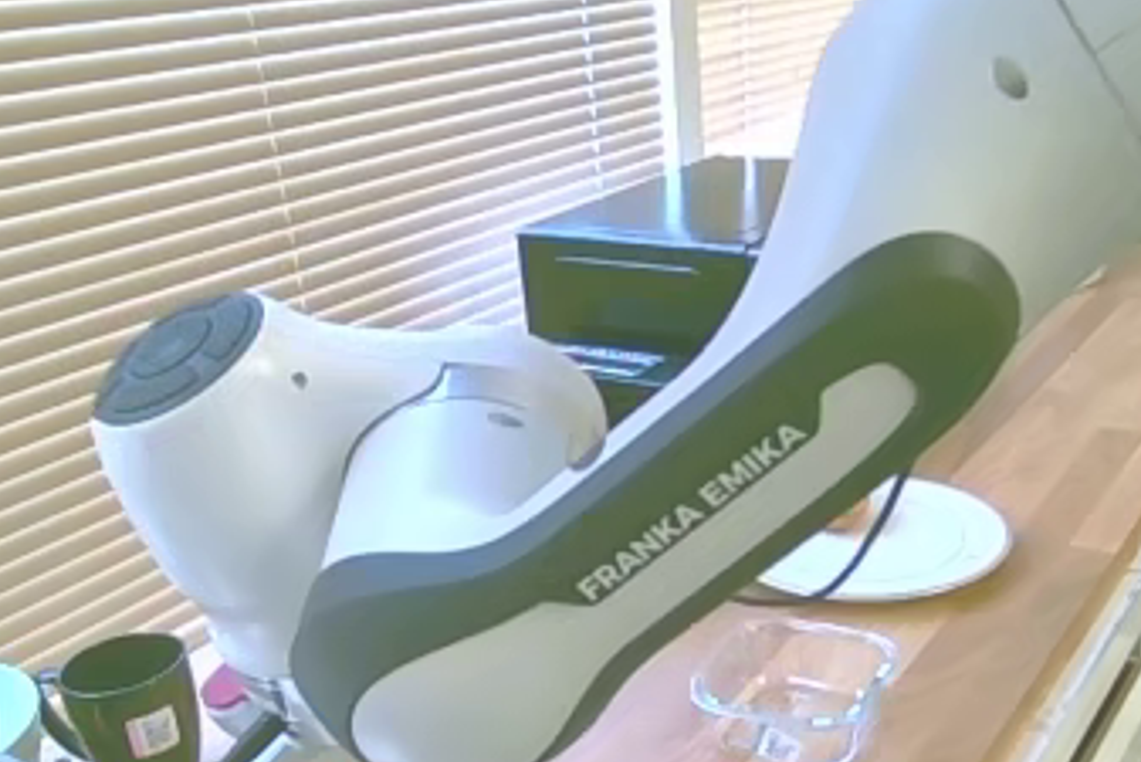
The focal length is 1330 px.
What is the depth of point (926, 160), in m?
0.356
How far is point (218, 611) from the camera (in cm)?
50.5
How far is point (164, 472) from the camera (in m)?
0.456
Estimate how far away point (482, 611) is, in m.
0.397
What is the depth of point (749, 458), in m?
0.372
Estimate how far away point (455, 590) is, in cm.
39.8
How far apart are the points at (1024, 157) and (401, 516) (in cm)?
21.8
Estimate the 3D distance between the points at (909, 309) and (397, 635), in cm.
17.8
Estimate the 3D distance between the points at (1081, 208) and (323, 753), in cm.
37.5
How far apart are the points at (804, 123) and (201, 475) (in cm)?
23.4
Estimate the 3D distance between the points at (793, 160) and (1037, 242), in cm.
7.3
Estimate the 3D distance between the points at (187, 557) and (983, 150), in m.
0.308
